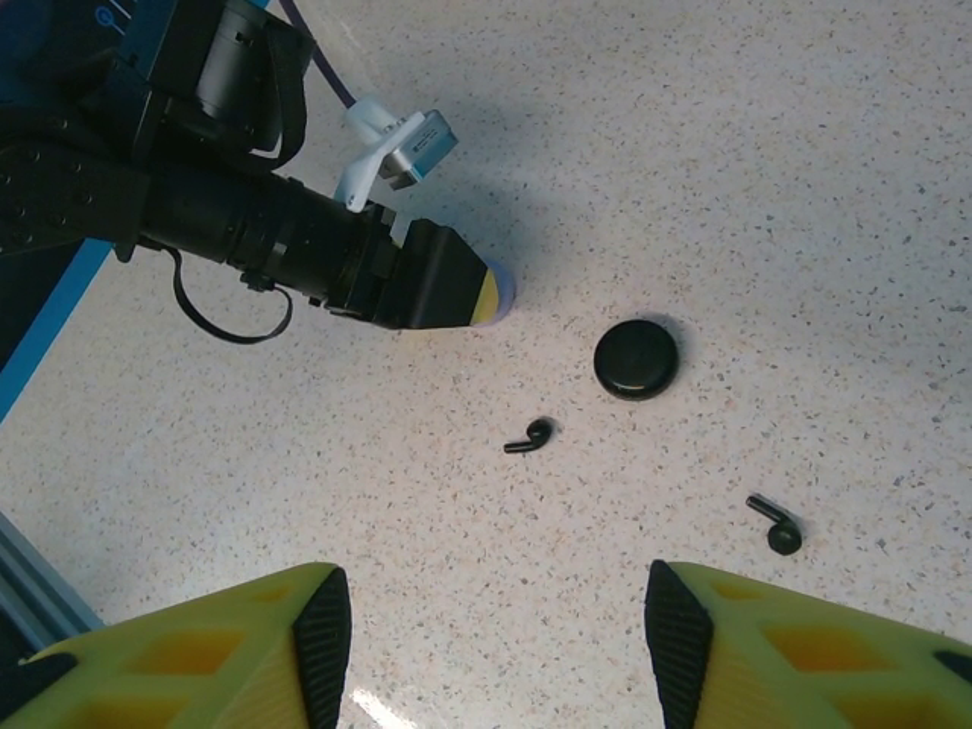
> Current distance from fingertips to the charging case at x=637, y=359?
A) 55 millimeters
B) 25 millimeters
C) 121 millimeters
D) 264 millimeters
D
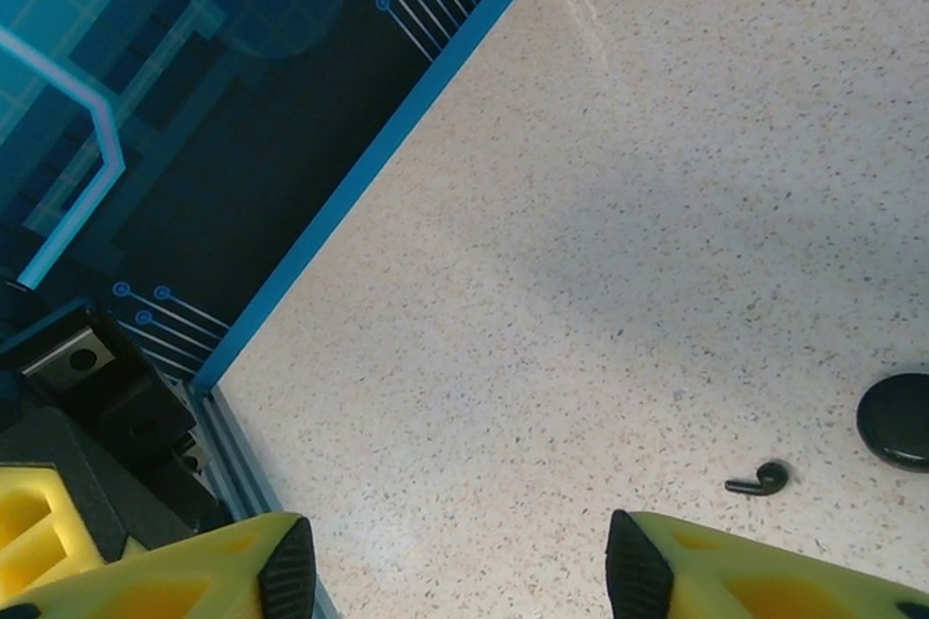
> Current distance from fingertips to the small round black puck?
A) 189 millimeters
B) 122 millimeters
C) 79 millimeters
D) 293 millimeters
D
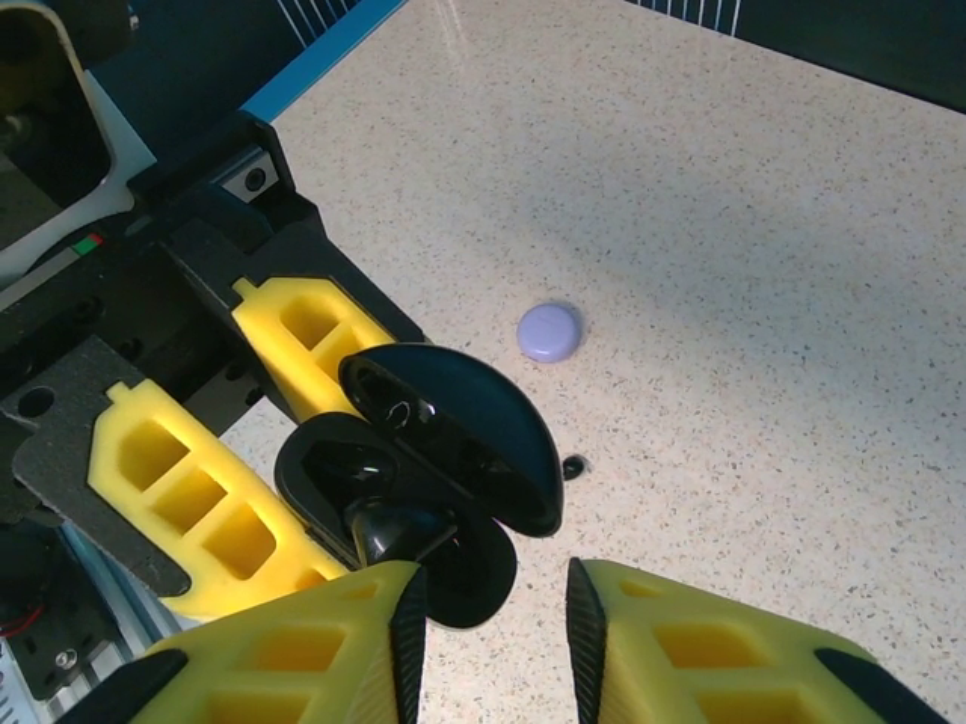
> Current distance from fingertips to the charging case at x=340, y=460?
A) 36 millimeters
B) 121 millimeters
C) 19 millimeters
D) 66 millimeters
A
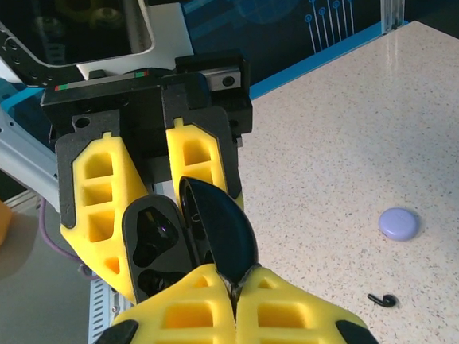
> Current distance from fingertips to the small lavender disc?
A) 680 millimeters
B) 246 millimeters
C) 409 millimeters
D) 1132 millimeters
C
